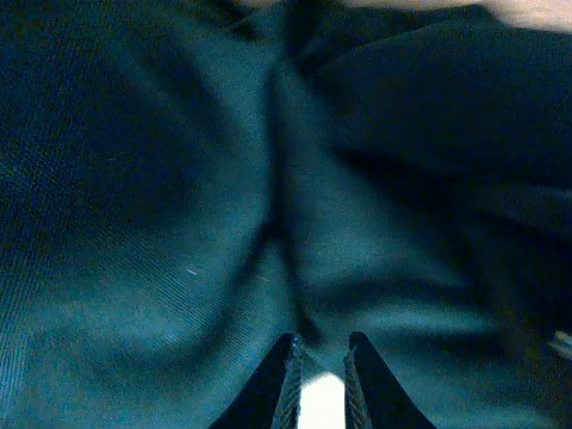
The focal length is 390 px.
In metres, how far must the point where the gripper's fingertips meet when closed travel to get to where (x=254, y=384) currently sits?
0.03

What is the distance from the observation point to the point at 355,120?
0.14m

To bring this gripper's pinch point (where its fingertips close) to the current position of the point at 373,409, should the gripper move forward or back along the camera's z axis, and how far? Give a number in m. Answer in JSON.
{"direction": "back", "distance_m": 0.037}

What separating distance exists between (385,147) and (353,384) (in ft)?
0.30

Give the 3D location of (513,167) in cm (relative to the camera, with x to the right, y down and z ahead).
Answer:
(7.8, -1.6, 12.6)

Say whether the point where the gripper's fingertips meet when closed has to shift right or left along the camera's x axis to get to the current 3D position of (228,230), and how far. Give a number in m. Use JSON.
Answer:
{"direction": "left", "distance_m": 0.026}

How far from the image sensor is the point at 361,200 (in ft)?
0.47

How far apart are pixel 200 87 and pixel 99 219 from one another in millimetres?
53

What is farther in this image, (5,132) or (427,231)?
(427,231)

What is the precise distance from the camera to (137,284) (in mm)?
121

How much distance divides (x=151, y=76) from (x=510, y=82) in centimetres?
11.9

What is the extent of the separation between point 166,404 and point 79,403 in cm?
2.4

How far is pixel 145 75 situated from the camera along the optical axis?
12.3cm

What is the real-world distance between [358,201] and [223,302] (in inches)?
2.34

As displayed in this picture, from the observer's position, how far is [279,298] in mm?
142

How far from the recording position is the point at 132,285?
0.394 ft

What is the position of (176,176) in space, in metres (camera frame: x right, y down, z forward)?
(-0.035, -0.012, 0.128)

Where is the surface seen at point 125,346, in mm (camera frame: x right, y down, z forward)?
(-47, 39, 119)

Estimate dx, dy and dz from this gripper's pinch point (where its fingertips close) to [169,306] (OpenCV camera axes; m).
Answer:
(-0.043, -0.005, 0.029)

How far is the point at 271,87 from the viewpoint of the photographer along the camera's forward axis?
0.14m

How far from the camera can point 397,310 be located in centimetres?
13.9

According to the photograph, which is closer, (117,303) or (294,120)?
(117,303)

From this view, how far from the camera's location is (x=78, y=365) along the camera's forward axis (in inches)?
4.44

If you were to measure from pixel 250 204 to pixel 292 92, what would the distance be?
46 millimetres
